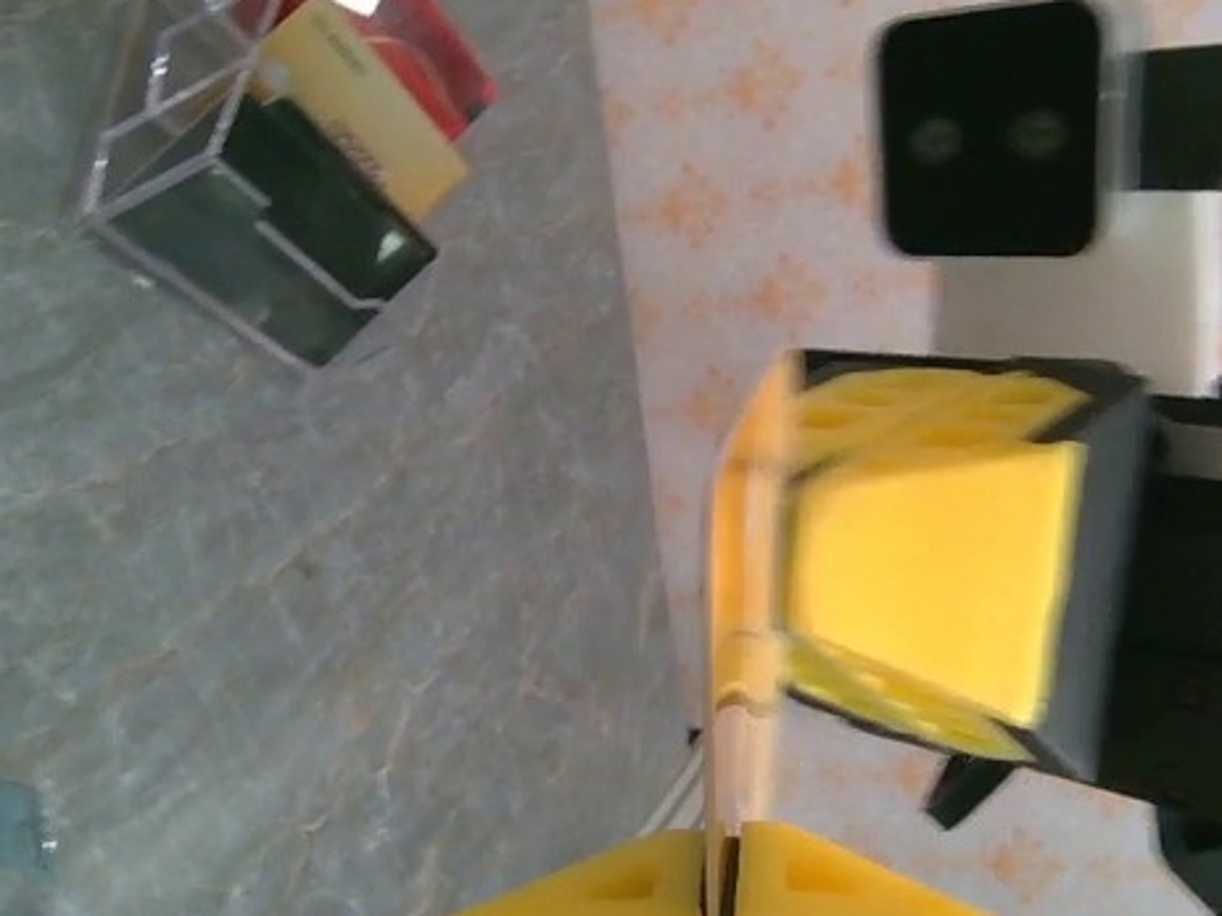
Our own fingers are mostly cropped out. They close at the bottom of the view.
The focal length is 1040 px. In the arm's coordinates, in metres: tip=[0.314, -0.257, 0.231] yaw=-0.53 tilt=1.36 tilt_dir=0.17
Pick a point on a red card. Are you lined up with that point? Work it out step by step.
Red card: at (413, 30)
Where the gripper would land if lowered straight down: left of the picture
Error right in the picture: about 0.167 m
Error up in the picture: about 0.247 m
Picture right, in the arm's axes = (cos(yaw), sin(yaw)) = (cos(-0.53), sin(-0.53)) = (0.863, -0.506)
Picture up, in the arm's axes = (-sin(yaw), cos(yaw)) = (0.506, 0.863)
Move = error right * picture right + error up * picture up = 0.167 * (0.863, -0.506) + 0.247 * (0.506, 0.863) = (0.269, 0.129) m
Target = tip + move = (0.314, -0.257) + (0.269, 0.129) = (0.583, -0.128) m
Length of the move = sqrt(0.269^2 + 0.129^2) = 0.298 m
Lined up (within 0.02 m)? 0.298 >= 0.02, so no
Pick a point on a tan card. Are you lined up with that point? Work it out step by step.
Tan card: at (373, 109)
Where the gripper would land if lowered straight down: left of the picture
Error right in the picture: about 0.161 m
Error up in the picture: about 0.215 m
Picture right, in the arm's axes = (cos(yaw), sin(yaw)) = (cos(-0.53), sin(-0.53)) = (0.863, -0.506)
Picture up, in the arm's axes = (-sin(yaw), cos(yaw)) = (0.506, 0.863)
Move = error right * picture right + error up * picture up = 0.161 * (0.863, -0.506) + 0.215 * (0.506, 0.863) = (0.248, 0.104) m
Target = tip + move = (0.314, -0.257) + (0.248, 0.104) = (0.562, -0.153) m
Length of the move = sqrt(0.248^2 + 0.104^2) = 0.269 m
Lined up (within 0.02 m)? 0.269 >= 0.02, so no
